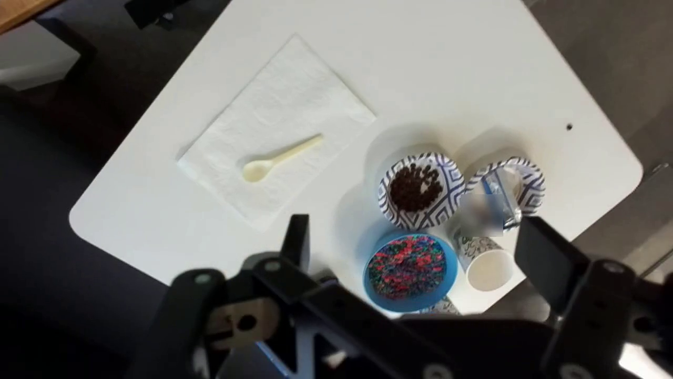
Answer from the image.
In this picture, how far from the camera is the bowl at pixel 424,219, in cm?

That's 68 centimetres.

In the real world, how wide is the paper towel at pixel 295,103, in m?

Maybe 0.18 metres.

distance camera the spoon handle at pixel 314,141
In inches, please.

25 inches or so.

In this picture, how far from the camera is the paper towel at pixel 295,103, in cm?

60 centimetres, roughly.

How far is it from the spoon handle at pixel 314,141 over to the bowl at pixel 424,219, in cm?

About 24 centimetres, straight-line.

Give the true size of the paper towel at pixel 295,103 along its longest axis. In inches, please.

Probably 11 inches.

